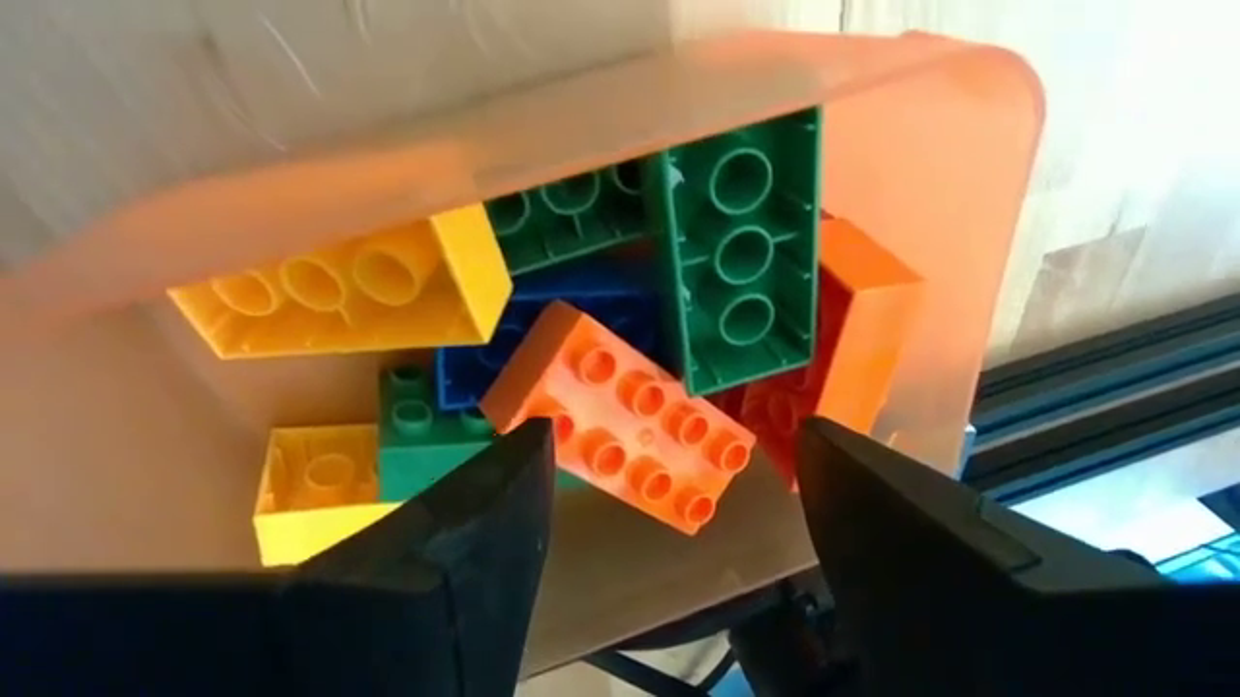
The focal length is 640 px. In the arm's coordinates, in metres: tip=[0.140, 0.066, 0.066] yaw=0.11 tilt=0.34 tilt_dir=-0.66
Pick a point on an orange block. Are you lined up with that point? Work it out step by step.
Orange block: at (648, 442)
Spot straight below the gripper: (626, 342)
Error right in the picture ~ 0.003 m
Error up in the picture ~ -0.025 m
Picture right, in the arm's axes = (cos(yaw), sin(yaw)) = (cos(0.11), sin(0.11)) = (0.994, 0.110)
Picture up, in the arm's axes = (-sin(yaw), cos(yaw)) = (-0.110, 0.994)
Move = error right * picture right + error up * picture up = 0.003 * (0.994, 0.110) + (-0.025) * (-0.110, 0.994) = (0.006, -0.025) m
Target = tip + move = (0.140, 0.066) + (0.006, -0.025) = (0.146, 0.041) m
Length of the move = sqrt(0.006**2 + (-0.025)**2) = 0.026 m
Lined up (within 0.02 m)? 0.026 >= 0.02, so no
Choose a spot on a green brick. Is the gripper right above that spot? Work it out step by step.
Green brick: at (433, 438)
Spot straight below the gripper: (626, 342)
Error right in the picture ~ -0.046 m
Error up in the picture ~ -0.025 m
Picture right, in the arm's axes = (cos(yaw), sin(yaw)) = (cos(0.11), sin(0.11)) = (0.994, 0.110)
Picture up, in the arm's axes = (-sin(yaw), cos(yaw)) = (-0.110, 0.994)
Move = error right * picture right + error up * picture up = -0.046 * (0.994, 0.110) + (-0.025) * (-0.110, 0.994) = (-0.043, -0.030) m
Target = tip + move = (0.140, 0.066) + (-0.043, -0.030) = (0.097, 0.036) m
Length of the move = sqrt((-0.043)**2 + (-0.030)**2) = 0.052 m
Lined up (within 0.02 m)? 0.052 >= 0.02, so no
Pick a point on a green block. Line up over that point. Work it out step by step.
Green block: at (733, 184)
Spot straight below the gripper: (626, 342)
Error right in the picture ~ 0.022 m
Error up in the picture ~ 0.033 m
Picture right, in the arm's axes = (cos(yaw), sin(yaw)) = (cos(0.11), sin(0.11)) = (0.994, 0.110)
Picture up, in the arm's axes = (-sin(yaw), cos(yaw)) = (-0.110, 0.994)
Move = error right * picture right + error up * picture up = 0.022 * (0.994, 0.110) + 0.033 * (-0.110, 0.994) = (0.018, 0.035) m
Target = tip + move = (0.140, 0.066) + (0.018, 0.035) = (0.158, 0.101) m
Length of the move = sqrt(0.018**2 + 0.035**2) = 0.039 m
Lined up before moving (within 0.02 m)? 0.039 >= 0.02, so no
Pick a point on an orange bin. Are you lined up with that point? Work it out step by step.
Orange bin: at (140, 419)
Spot straight below the gripper: (626, 342)
Error right in the picture ~ -0.119 m
Error up in the picture ~ -0.027 m
Picture right, in the arm's axes = (cos(yaw), sin(yaw)) = (cos(0.11), sin(0.11)) = (0.994, 0.110)
Picture up, in the arm's axes = (-sin(yaw), cos(yaw)) = (-0.110, 0.994)
Move = error right * picture right + error up * picture up = -0.119 * (0.994, 0.110) + (-0.027) * (-0.110, 0.994) = (-0.115, -0.040) m
Target = tip + move = (0.140, 0.066) + (-0.115, -0.040) = (0.025, 0.026) m
Length of the move = sqrt((-0.115)**2 + (-0.040)**2) = 0.122 m
Lined up (within 0.02 m)? 0.122 >= 0.02, so no
